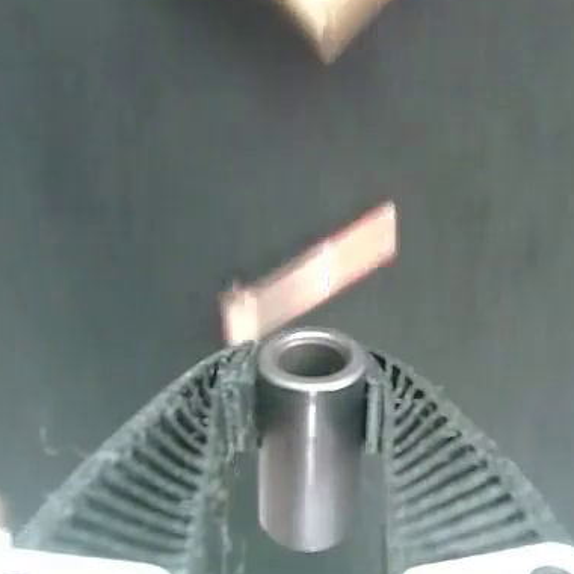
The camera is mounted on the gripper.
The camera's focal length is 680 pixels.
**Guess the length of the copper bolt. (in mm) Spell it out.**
eighty-two millimetres

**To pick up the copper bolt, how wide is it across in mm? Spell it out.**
twenty-one millimetres

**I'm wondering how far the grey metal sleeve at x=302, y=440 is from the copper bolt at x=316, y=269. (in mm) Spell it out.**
one hundred sixty-six millimetres

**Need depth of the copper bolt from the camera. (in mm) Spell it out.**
two hundred seventy-seven millimetres

